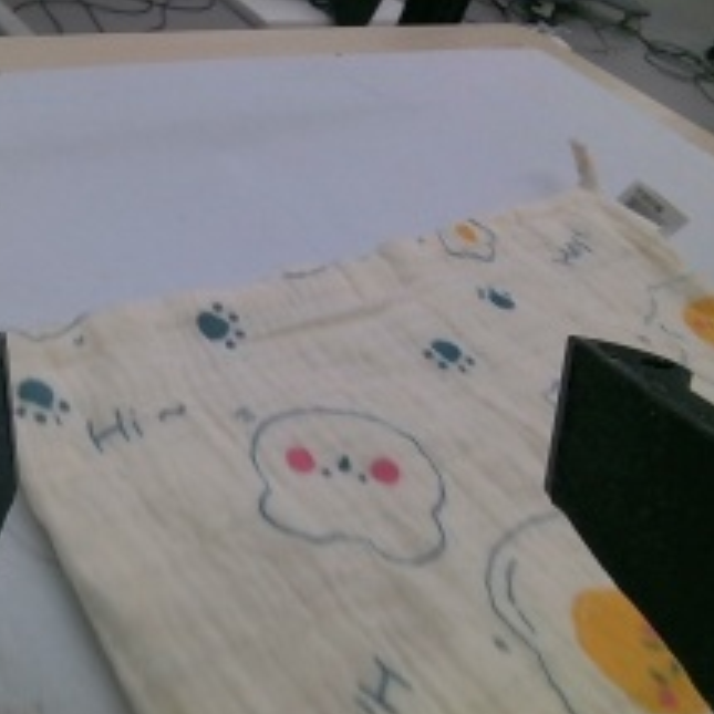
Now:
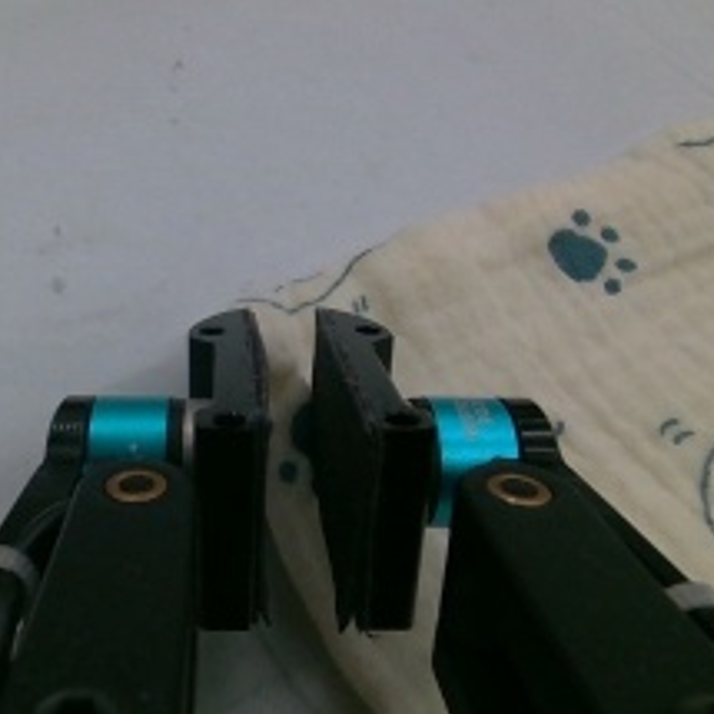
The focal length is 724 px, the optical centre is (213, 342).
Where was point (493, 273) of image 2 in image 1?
[161, 332]
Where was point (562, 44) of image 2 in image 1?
[233, 216]
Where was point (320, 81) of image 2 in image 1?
[80, 222]
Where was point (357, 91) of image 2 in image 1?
[101, 230]
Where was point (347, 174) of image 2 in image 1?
[86, 274]
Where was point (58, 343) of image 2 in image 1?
out of view
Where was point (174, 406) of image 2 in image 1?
on the gripper
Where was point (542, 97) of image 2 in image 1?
[214, 244]
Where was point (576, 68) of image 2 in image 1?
[238, 230]
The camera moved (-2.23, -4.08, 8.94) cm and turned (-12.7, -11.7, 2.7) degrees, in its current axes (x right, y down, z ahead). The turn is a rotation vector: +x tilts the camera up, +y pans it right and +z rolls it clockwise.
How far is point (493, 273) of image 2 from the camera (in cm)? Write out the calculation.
Match in image 1: (161, 332)
Lens distortion: small
With the camera's turn undone = (161, 332) rotated by (12.7, 11.7, -2.7) degrees = (306, 166)
Disparity in x = 306 − 493 = -187 px
Pixels from centre = 306 − 213 = 93 px
Depth = (focal length × move right − pixels from centre × move ahead) / disparity = (724 × (-2.23) − 93 × 8.94) / (-187) = (-1614.52 − 831.42) / (-187) = -2445.94 / (-187) = 13.1 cm
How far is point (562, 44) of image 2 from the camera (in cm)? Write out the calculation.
Match in image 1: (233, 216)
Lens distortion: small
With the camera's turn undone = (233, 216) rotated by (12.7, 11.7, -2.7) degrees = (380, 30)
Disparity in x = 380 − 562 = -182 px
Pixels from centre = 380 − 213 = 167 px
Depth = (focal length × move right − pixels from centre × move ahead) / disparity = (724 × (-2.23) − 167 × 8.94) / (-182) = (-1614.52 − 1492.98) / (-182) = -3107.5 / (-182) = 17.1 cm
